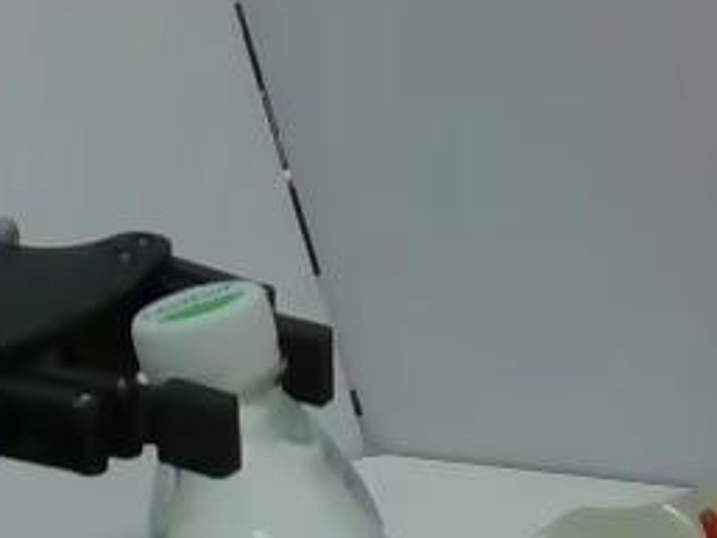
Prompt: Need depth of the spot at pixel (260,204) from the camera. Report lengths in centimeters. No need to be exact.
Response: 101

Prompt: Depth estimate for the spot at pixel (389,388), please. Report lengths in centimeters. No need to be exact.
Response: 100

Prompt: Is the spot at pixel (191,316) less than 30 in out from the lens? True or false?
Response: true

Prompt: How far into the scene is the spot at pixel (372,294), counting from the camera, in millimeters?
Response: 976

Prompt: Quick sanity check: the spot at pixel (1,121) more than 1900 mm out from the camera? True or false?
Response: false

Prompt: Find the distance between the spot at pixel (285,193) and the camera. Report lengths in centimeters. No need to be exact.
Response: 101

